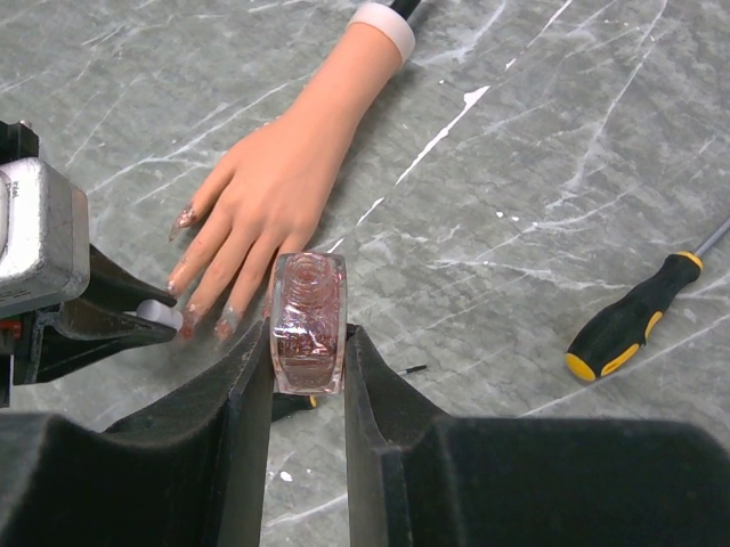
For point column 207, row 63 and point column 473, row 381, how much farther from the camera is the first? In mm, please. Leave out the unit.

67

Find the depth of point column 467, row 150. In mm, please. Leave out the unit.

360

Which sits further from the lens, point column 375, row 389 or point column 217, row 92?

point column 217, row 92

